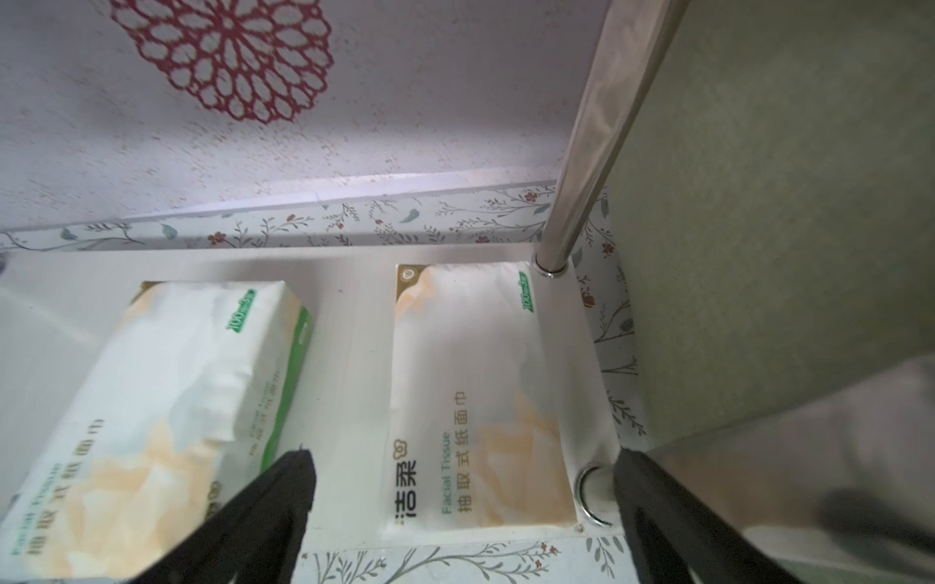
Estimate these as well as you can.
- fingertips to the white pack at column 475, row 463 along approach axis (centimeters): 3.6
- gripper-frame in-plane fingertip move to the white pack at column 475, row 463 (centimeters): 0.5 right, then 4.5 down
